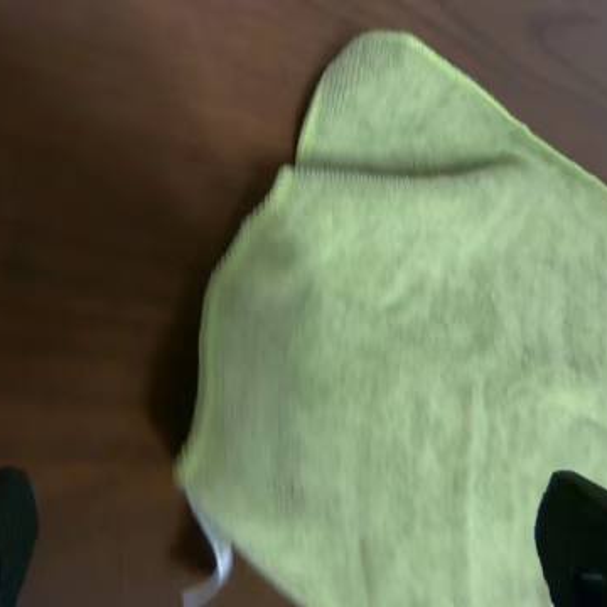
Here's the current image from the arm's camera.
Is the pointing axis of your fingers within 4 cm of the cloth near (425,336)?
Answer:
No.
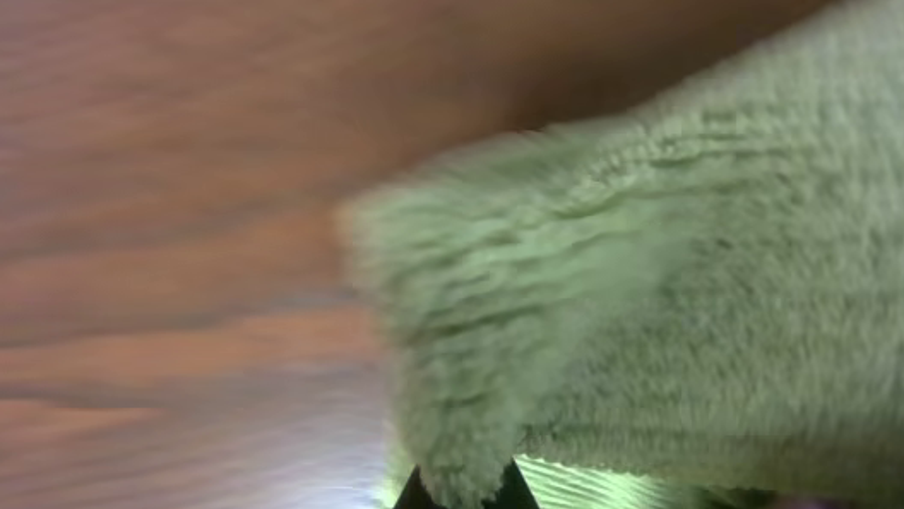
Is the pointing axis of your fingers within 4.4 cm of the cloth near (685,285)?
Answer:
No.
